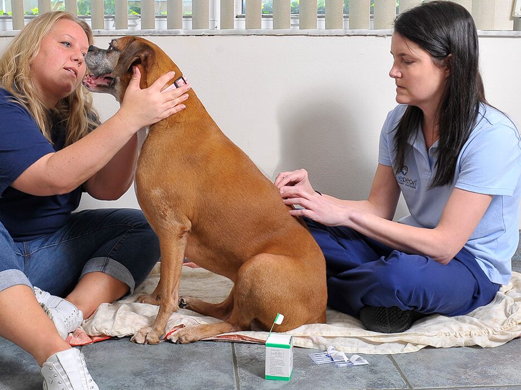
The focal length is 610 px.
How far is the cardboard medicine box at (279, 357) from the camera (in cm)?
178.0
